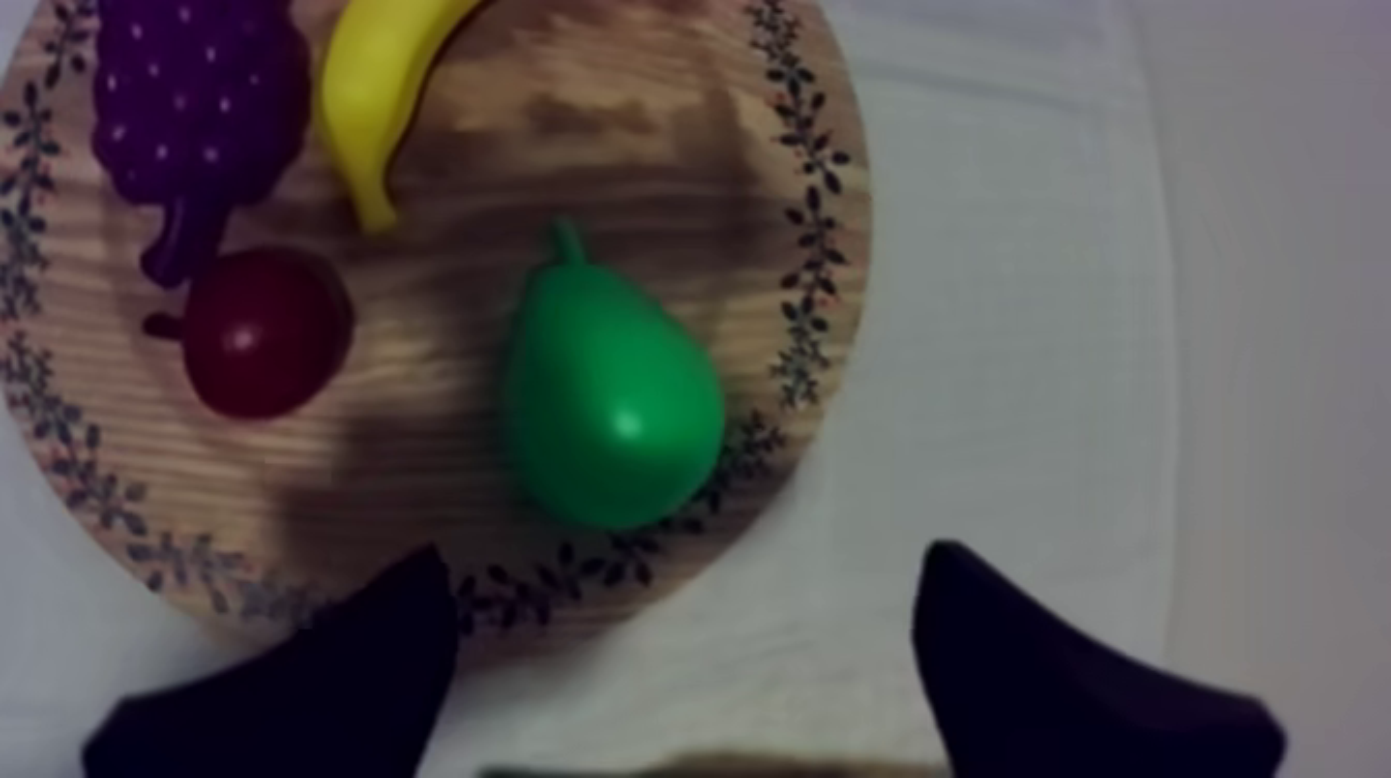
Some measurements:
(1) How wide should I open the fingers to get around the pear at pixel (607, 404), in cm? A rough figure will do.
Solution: The pear at pixel (607, 404): about 7 cm.
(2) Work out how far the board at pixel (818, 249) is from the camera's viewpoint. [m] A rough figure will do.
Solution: About 0.27 m from the camera.
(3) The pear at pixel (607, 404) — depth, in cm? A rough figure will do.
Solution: The pear at pixel (607, 404) sits about 20 cm away.
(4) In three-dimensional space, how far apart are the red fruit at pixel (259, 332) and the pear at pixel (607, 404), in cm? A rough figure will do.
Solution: Around 9 cm, point to point.
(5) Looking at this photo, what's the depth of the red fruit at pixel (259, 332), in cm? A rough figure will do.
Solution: It's roughly 18 cm from the lens.
